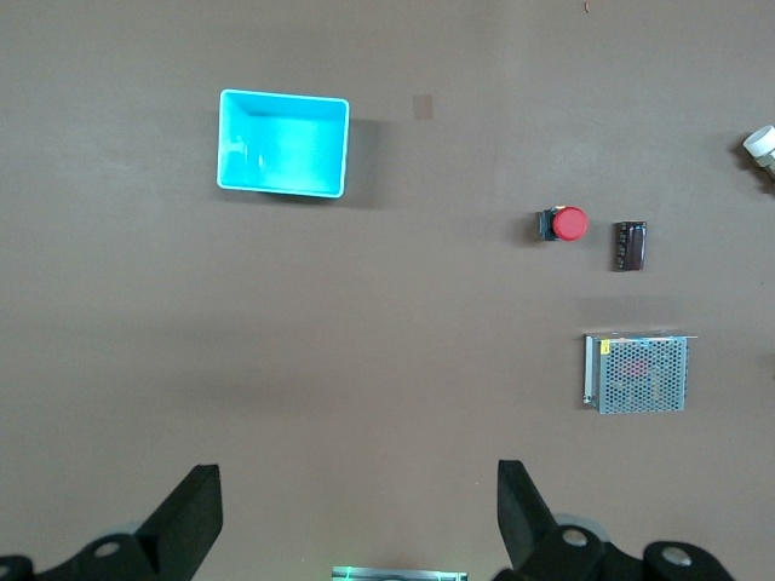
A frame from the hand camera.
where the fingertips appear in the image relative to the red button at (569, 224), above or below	Below
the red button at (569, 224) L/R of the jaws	Right
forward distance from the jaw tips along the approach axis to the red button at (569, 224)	14.7 in
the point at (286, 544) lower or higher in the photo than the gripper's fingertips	Lower
